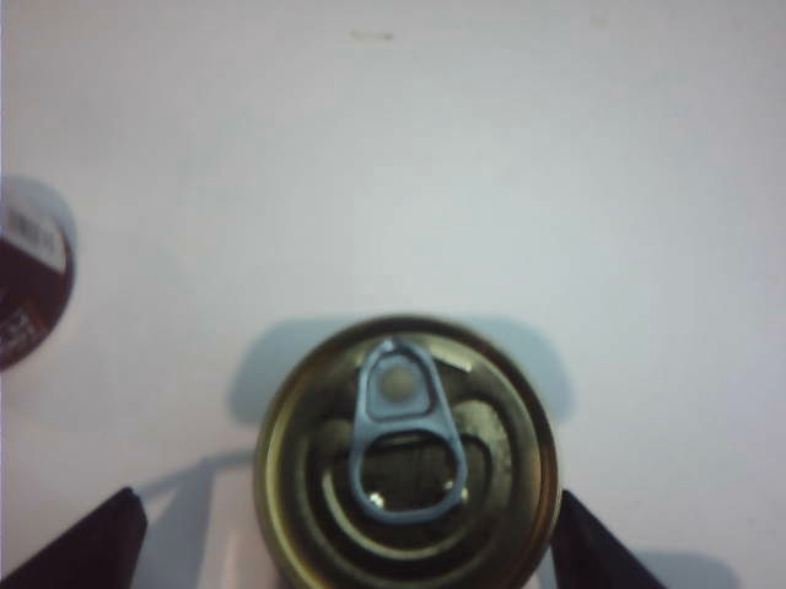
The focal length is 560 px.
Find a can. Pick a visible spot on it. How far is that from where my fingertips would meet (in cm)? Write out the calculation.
Where the fingertips would meet: at (347, 510), depth: about 9.6 cm
Can: at (405, 463), depth: about 10.1 cm
Ahead = object depth - fingertip depth = 10.1 - 9.6 = 0.5 cm
Right of the fingertips: about 1.0 cm
Down from the fingertips: about -0.6 cm
Straight-line distance = sqrt(ahead^2 + right^2 + down^2) = sqrt(0.5^2 + 1.0^2 + (-0.6)^2) = 1.3 cm
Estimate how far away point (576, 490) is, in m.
0.130
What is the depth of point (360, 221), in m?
0.158
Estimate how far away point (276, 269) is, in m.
0.156
